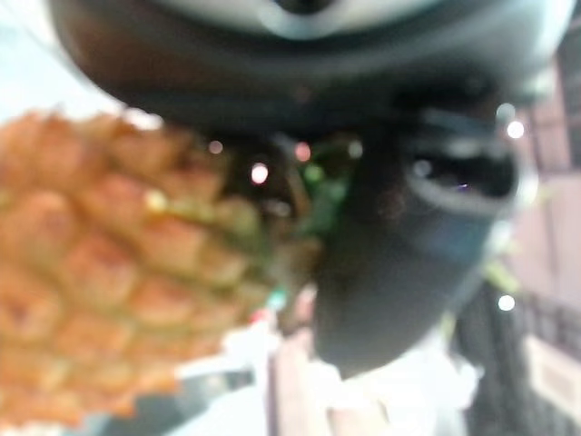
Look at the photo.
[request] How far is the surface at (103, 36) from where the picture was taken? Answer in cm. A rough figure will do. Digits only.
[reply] 4
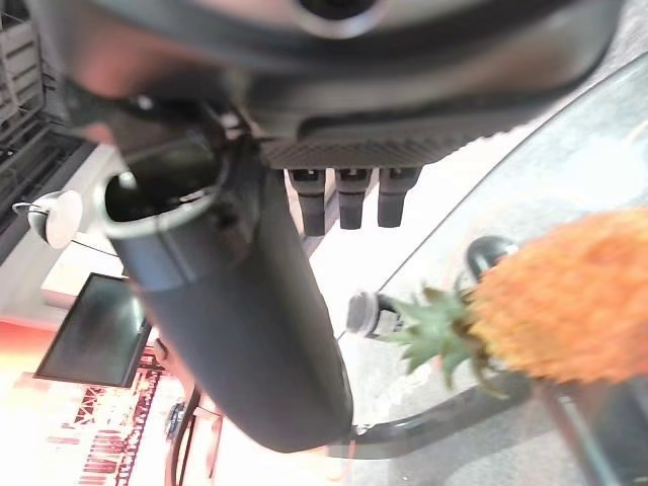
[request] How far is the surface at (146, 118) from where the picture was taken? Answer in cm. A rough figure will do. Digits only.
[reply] 5
